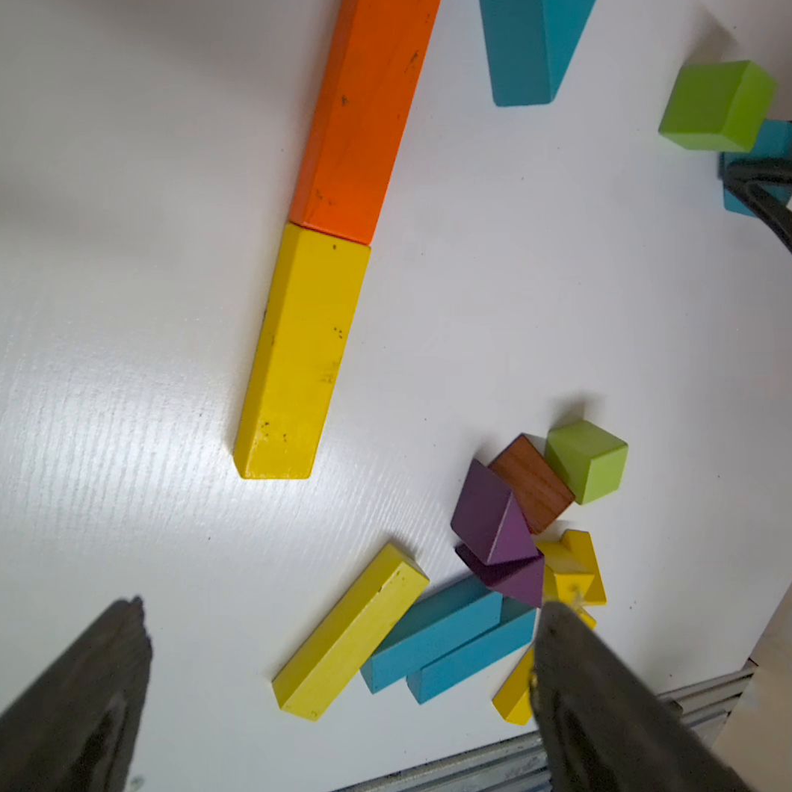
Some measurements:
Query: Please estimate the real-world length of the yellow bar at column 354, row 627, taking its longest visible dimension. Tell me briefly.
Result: Around 3.5 in long.
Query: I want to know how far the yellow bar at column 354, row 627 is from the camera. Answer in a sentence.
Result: The camera is 9.6 in from the yellow bar at column 354, row 627.
